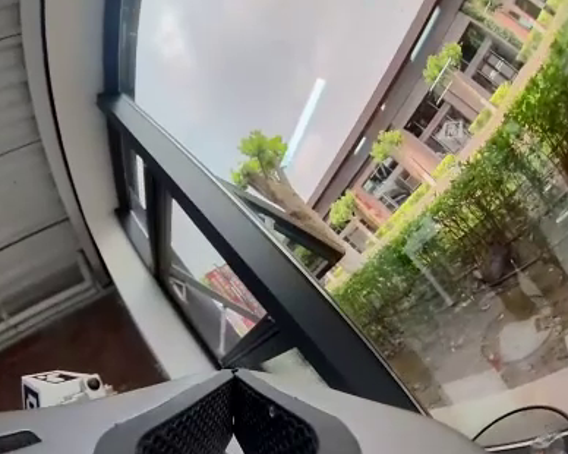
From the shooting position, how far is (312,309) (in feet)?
1.414

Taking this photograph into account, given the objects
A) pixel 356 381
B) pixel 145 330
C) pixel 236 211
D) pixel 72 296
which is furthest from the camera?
pixel 72 296

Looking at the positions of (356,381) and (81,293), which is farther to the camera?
(81,293)

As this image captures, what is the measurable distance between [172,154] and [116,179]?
98.2cm

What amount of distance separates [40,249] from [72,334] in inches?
33.02

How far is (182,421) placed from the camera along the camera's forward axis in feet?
0.172

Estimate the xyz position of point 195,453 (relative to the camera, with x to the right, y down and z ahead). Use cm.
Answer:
(-3.0, 8.8, 5.5)

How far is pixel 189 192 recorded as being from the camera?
535 millimetres

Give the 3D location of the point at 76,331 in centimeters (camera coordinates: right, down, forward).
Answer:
(-182.9, 89.8, 127.8)

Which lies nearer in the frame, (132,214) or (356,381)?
(356,381)

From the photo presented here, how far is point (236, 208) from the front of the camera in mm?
547

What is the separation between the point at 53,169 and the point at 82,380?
1.479 meters

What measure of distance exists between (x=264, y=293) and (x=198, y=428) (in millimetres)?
385

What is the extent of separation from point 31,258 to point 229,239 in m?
1.929

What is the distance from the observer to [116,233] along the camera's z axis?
121.9cm

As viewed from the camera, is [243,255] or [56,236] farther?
[56,236]

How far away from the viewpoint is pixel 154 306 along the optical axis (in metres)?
1.005

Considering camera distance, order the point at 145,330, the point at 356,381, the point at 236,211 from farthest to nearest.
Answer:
the point at 145,330, the point at 236,211, the point at 356,381

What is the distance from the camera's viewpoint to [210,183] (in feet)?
1.904

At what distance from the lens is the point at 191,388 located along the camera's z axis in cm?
6.9

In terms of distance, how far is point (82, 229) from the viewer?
126.6 cm

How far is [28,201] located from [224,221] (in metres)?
1.589

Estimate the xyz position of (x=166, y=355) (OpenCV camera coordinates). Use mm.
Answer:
(-563, 629, 863)
